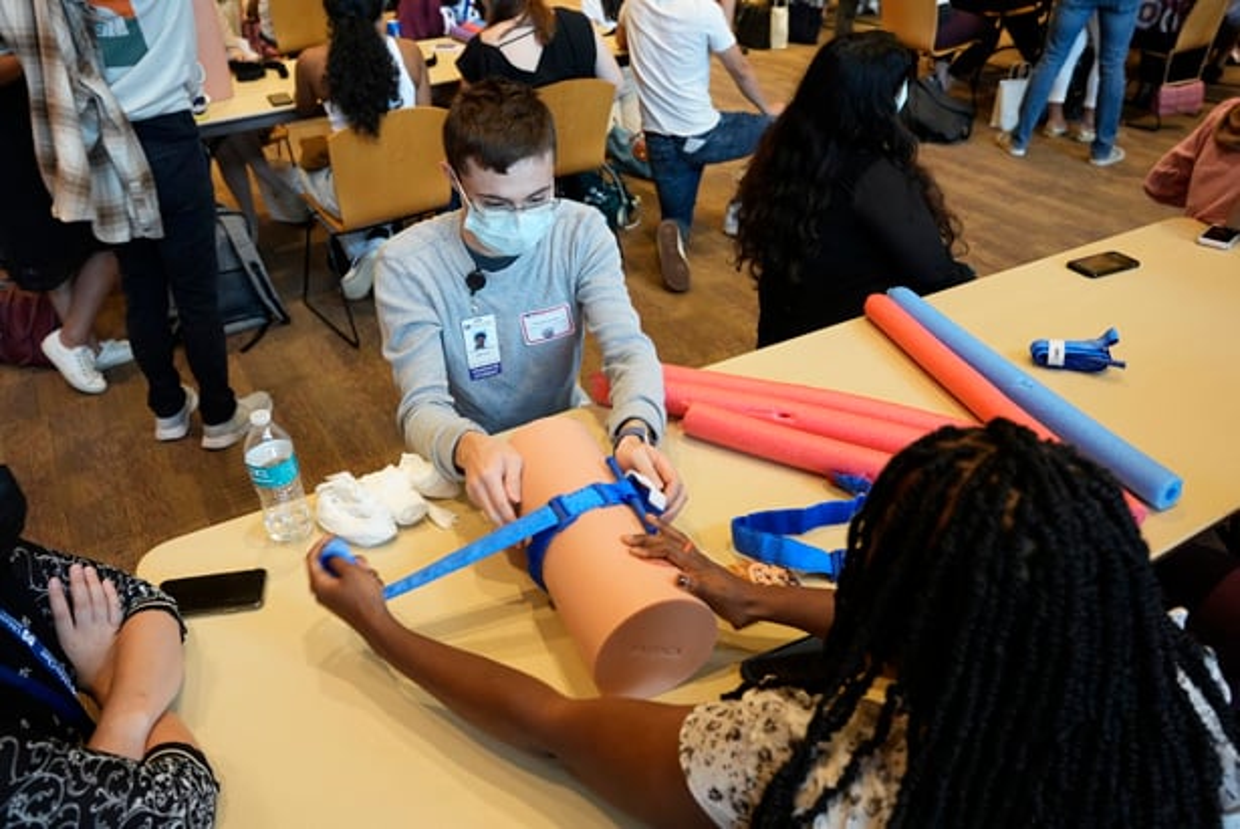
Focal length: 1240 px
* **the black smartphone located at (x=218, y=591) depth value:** 165 centimeters
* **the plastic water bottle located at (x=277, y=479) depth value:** 170 centimeters
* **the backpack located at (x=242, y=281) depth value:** 370 centimeters
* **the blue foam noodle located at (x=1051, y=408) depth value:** 188 centimeters
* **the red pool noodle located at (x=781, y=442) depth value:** 184 centimeters
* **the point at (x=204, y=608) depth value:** 163 centimeters
